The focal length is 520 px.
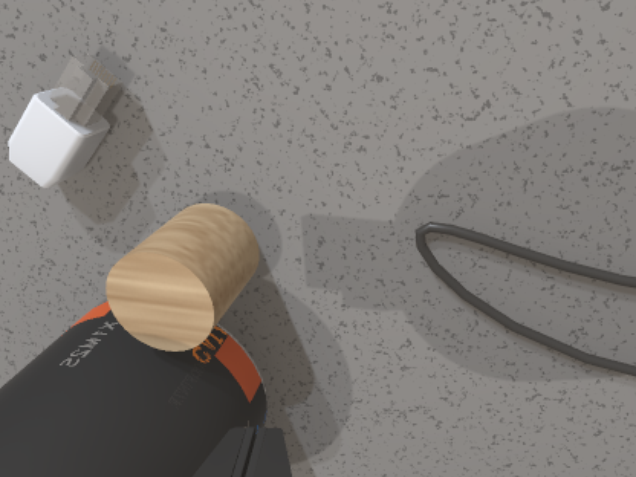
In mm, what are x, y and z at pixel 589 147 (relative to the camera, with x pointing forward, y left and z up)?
(122, -68, 23)

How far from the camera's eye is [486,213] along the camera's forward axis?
0.137 meters

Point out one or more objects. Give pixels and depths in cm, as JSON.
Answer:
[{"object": "can", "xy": [71, 454], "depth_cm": 12.4}, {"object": "cylinder", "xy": [184, 277], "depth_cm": 13.3}, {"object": "plug", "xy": [64, 123], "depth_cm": 14.3}]

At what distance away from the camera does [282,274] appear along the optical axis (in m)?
0.163

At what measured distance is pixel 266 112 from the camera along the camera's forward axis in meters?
0.141

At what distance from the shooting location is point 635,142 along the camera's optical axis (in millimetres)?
119

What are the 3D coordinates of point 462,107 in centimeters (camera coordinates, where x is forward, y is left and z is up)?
(12.6, -3.7, 3.3)

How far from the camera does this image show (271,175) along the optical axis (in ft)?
0.489

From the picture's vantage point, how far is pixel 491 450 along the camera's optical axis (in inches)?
6.82

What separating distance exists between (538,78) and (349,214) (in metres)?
0.062

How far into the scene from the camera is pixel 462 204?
0.138 metres

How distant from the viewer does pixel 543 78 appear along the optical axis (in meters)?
0.118

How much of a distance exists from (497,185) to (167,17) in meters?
0.097
